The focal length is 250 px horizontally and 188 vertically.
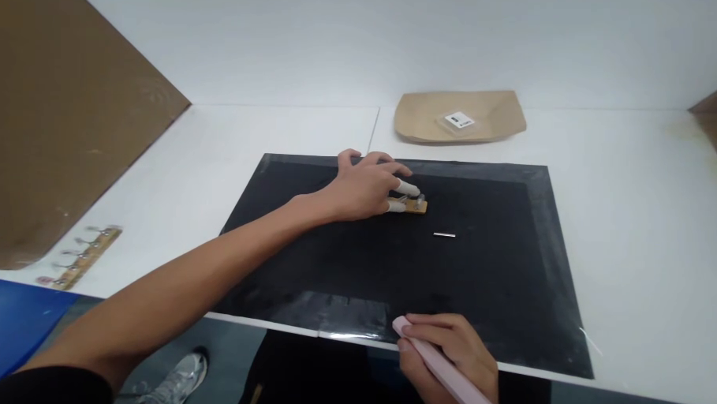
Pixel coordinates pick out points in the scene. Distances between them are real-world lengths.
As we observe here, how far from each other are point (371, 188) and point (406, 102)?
0.883 feet

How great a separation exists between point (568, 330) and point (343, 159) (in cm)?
33.7

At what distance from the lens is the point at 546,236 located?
308mm

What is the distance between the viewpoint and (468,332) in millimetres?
214

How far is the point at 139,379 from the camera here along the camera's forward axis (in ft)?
2.532

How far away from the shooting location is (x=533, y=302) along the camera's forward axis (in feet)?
0.874

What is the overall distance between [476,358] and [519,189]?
275mm

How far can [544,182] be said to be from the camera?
0.349 metres

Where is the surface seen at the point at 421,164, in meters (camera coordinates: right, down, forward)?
(0.096, -0.077, 0.390)

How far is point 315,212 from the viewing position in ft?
0.772

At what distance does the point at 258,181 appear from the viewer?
1.327ft

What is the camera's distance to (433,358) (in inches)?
7.91

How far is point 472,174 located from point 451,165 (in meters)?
0.036

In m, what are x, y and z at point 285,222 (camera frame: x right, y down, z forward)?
(-0.068, 0.026, 0.228)

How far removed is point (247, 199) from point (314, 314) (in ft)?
0.783

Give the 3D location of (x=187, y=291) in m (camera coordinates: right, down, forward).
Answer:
(-0.136, 0.093, 0.191)

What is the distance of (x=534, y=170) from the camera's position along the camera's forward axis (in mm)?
363
